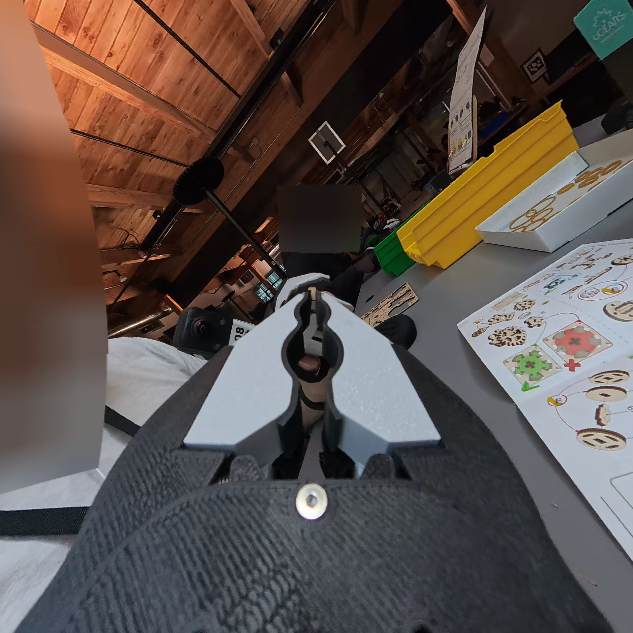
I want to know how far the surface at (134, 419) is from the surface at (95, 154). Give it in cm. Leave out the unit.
397.6
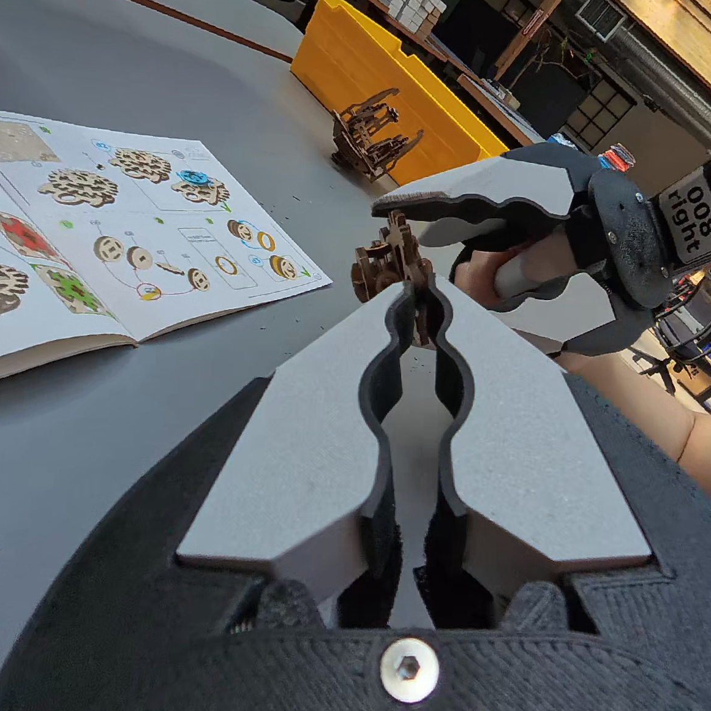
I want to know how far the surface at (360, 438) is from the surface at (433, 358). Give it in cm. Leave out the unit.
28.9
